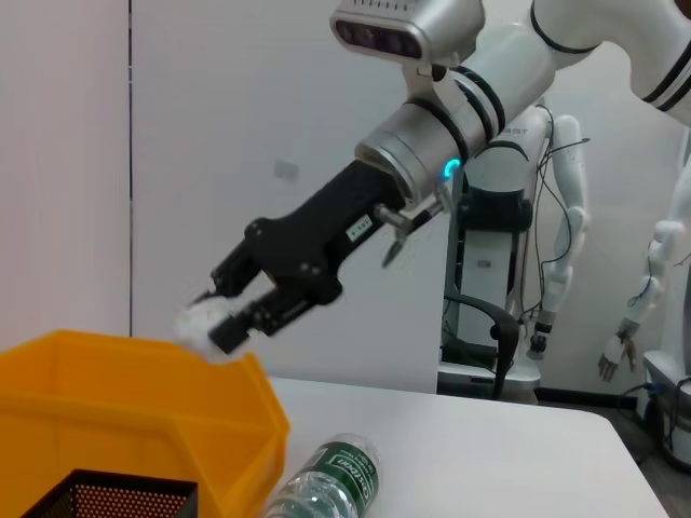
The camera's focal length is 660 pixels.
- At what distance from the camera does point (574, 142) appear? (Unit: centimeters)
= 222.4
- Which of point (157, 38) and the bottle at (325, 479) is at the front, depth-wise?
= bottle at (325, 479)
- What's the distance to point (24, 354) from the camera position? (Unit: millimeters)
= 527
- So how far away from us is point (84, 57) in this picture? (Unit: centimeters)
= 70.8
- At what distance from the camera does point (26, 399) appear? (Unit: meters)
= 0.429
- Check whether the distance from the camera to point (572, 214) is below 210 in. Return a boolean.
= True
